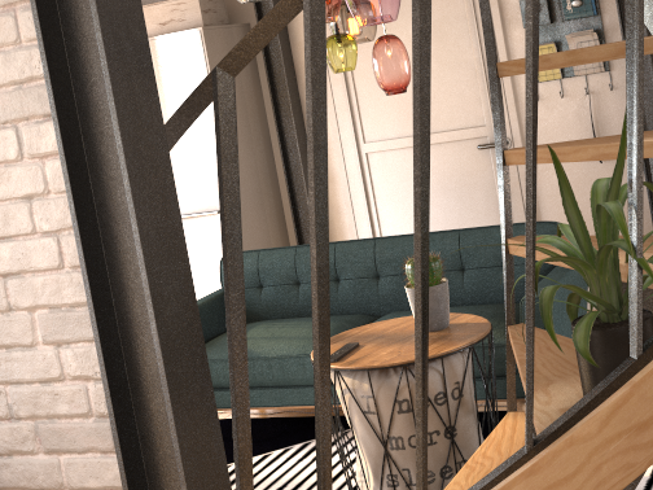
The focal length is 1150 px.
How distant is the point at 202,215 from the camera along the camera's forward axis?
276 inches

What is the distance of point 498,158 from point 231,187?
1.03m

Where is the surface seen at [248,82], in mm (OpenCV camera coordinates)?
(-493, -1021, 7165)

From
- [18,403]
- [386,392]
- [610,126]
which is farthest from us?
[610,126]

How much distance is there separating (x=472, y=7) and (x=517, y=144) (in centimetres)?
84

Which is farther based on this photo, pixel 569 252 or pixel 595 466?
pixel 569 252

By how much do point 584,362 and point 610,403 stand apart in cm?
23

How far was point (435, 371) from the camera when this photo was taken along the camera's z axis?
3.99 m

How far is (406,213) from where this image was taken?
277 inches

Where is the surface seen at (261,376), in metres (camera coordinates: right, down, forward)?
(-0.29, 0.59, 5.28)

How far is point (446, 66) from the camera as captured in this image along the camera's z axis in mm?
6721

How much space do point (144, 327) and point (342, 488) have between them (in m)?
2.71

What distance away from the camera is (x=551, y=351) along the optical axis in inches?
108

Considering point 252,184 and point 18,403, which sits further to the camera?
point 252,184

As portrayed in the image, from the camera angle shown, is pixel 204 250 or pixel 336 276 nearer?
pixel 336 276

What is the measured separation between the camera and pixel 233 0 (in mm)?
7263

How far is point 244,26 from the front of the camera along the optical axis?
718cm

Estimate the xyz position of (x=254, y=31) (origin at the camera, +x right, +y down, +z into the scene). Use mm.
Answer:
(-132, -391, 2085)

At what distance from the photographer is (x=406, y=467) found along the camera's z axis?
4.05 meters

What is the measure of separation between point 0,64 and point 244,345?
0.71 meters

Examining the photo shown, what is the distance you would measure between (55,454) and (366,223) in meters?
4.96

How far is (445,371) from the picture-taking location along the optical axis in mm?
3995

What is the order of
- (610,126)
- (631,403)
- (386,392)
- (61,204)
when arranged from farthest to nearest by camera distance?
(610,126) → (386,392) → (61,204) → (631,403)
